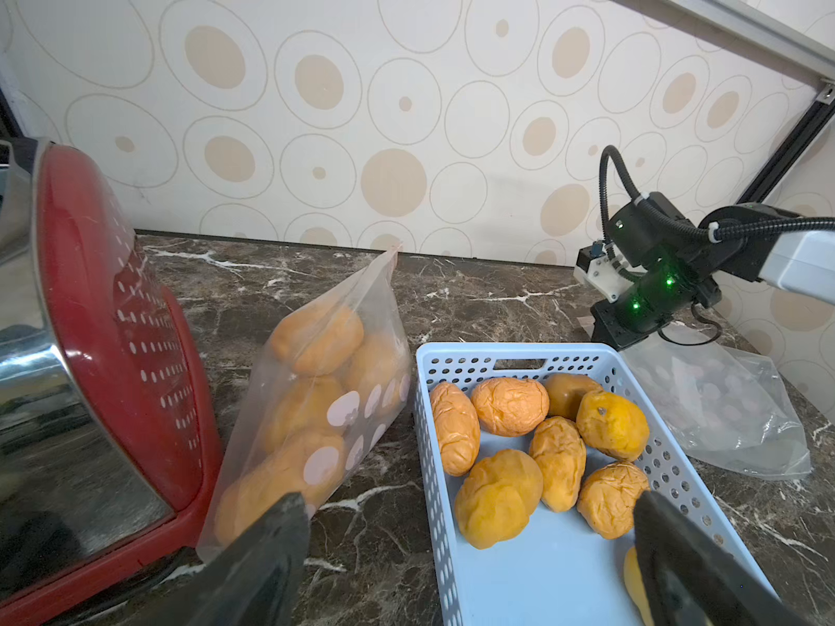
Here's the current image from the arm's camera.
Can you confirm the potato at 556,446 lies to the right of the end effector?
A: Yes B: No

A

Can you confirm the red toaster lies to the right of the end effector?
A: Yes B: No

B

Tell me the along-axis distance from the gripper's tips to the red toaster.
A: 22.5 centimetres B: 42.2 centimetres C: 12.0 centimetres D: 6.4 centimetres

D

Distance the end effector must still advance to draw level with the potato at 556,446?
A: 88.7 centimetres B: 41.5 centimetres C: 19.4 centimetres D: 9.1 centimetres

C

